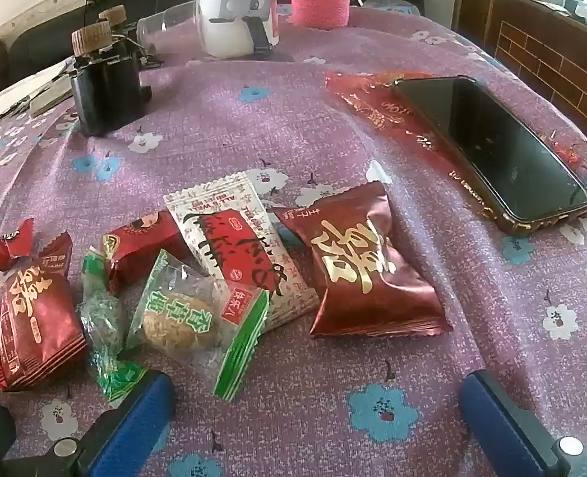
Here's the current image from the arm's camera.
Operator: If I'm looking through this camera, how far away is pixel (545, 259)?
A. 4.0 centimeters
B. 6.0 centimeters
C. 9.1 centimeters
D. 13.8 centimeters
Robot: D. 13.8 centimeters
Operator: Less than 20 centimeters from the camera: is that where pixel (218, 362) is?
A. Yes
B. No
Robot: A. Yes
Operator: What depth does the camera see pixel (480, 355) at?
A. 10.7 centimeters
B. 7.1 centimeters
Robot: A. 10.7 centimeters
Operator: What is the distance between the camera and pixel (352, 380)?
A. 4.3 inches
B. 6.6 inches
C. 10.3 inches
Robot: A. 4.3 inches
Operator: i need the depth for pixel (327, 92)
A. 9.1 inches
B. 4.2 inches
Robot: A. 9.1 inches
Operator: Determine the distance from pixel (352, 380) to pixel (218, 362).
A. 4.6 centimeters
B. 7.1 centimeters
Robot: A. 4.6 centimeters
